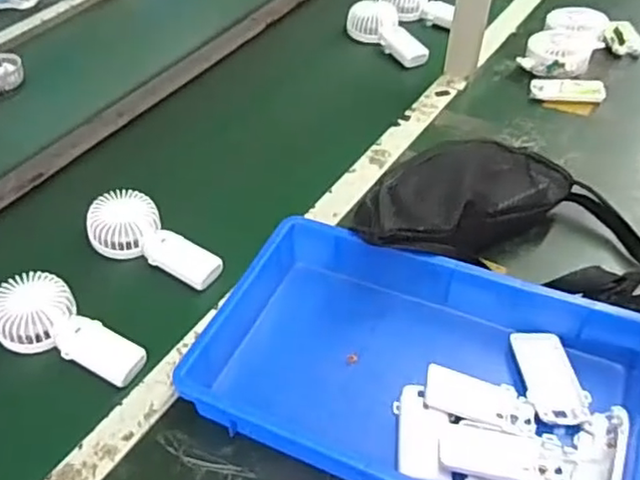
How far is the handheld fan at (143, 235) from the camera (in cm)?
75.1
